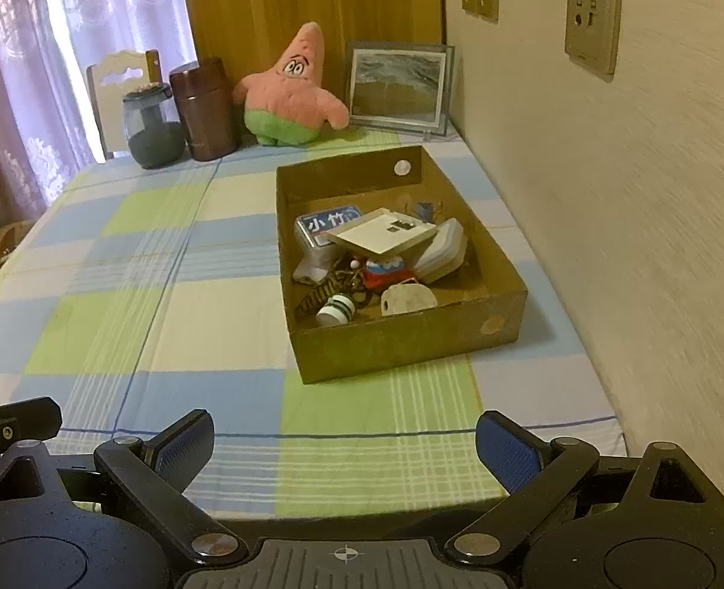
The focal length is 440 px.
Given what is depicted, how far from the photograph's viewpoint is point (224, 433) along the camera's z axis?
14.21 inches

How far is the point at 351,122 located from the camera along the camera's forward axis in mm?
840

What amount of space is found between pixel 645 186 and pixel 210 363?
41.9 centimetres

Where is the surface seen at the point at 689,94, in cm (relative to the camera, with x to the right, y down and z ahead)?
(20.9, -12.8, 20.6)

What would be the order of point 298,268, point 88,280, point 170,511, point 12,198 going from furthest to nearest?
point 12,198
point 88,280
point 298,268
point 170,511

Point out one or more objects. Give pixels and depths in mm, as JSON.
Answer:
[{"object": "wall", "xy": [705, 254], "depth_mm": 219}]

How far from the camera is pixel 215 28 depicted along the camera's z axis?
73.3 cm

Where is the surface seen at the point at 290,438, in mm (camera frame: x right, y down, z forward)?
(-59, 119, 355)

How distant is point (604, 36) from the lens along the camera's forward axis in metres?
0.277

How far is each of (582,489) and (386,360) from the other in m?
0.316

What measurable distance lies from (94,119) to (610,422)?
5.994 feet

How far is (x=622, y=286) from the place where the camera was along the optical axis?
0.331 m

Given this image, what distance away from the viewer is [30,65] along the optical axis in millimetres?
1314

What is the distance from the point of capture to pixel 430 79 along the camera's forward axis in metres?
0.737

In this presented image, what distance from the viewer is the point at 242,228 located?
61.0cm

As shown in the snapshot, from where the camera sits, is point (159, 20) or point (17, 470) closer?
point (17, 470)

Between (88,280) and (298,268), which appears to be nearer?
(298,268)

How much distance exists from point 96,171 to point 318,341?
811 millimetres
